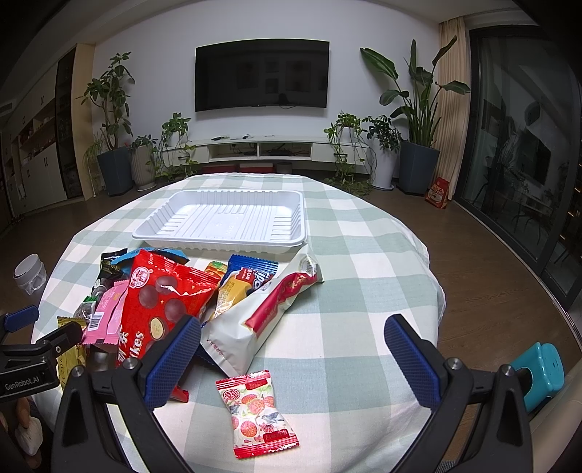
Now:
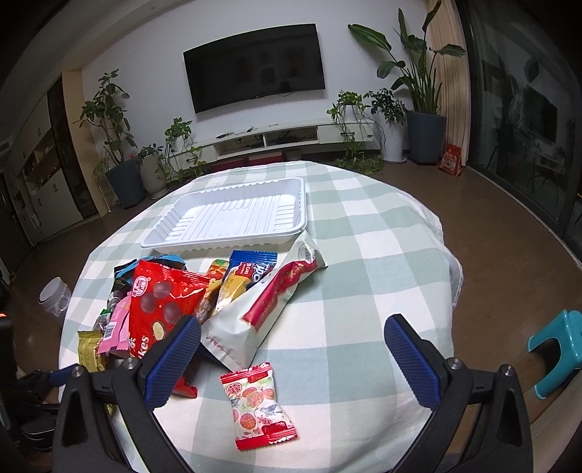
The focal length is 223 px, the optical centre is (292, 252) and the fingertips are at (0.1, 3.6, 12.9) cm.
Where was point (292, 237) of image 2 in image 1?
[289, 249]
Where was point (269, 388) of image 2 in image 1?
[270, 395]
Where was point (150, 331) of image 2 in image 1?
[147, 327]
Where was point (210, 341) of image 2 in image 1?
[210, 344]
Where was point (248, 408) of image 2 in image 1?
[249, 415]
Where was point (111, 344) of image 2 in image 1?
[97, 336]
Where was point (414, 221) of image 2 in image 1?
[406, 247]
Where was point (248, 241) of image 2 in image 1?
[245, 246]
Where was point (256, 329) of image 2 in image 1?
[257, 336]
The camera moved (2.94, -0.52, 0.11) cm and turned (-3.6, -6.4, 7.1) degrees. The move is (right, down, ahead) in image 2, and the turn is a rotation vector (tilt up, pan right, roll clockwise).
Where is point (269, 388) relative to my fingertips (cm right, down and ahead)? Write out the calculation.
In image 1: (270, 395)
Lens distortion: significant, but it mostly cancels in the depth
Without the rotation = (270, 395) rotated by (3.6, 6.4, -7.1) degrees = (312, 376)
Parallax in x = 312 - 269 = 43 px
Pixels from centre = 312 - 292 = 20 px
Depth = (focal length × move right - pixels from centre × move ahead) / parallax = (223 × 2.94 - 20 × 0.11) / 43 = (655.62 - 2.2) / 43 = 653.42 / 43 = 15.2 cm
Right of the camera ≈ -1.8 cm
Down from the camera ≈ 10.7 cm
From the fingertips = (right, down, depth) - fingertips = (-1.8, 10.7, 15.2) - (0.1, 3.6, 12.9) = (-1.9, 7.1, 2.3) cm
Between the fingers? no
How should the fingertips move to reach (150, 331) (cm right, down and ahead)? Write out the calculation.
In image 1: (147, 327)
Lens distortion: too large to triangulate
Depth by eye ≈ 13.8 cm
Right of the camera ≈ -10.9 cm
Down from the camera ≈ 6.1 cm
From the fingertips = (right, down, depth) - fingertips = (-10.9, 6.1, 13.8) - (0.1, 3.6, 12.9) = (-11.0, 2.5, 0.9) cm
Between the fingers? no
